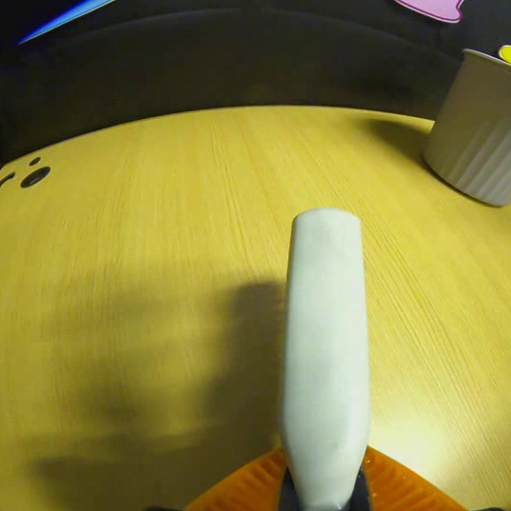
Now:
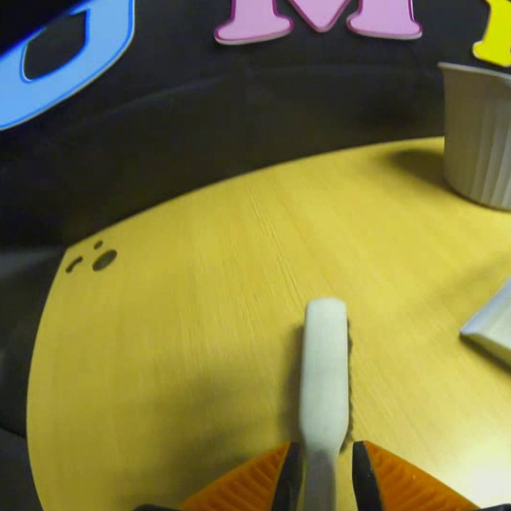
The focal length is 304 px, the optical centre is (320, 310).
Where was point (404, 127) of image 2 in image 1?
[395, 98]
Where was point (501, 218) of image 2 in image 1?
[472, 208]
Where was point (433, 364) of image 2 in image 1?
[389, 347]
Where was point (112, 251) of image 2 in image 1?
[45, 169]
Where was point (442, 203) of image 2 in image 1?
[418, 180]
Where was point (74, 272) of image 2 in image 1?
[2, 189]
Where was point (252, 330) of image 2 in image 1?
[185, 280]
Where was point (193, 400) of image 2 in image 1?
[104, 360]
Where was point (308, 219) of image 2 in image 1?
[272, 165]
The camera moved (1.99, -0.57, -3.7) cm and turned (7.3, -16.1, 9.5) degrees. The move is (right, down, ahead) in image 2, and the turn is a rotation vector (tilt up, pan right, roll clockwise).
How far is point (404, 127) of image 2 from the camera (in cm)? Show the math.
In image 1: (395, 98)
Lens distortion: too large to triangulate
Depth by eye ~ 39.7 cm
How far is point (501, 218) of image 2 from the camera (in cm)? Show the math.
In image 1: (472, 208)
Lens distortion: too large to triangulate
Depth by eye ~ 29.0 cm
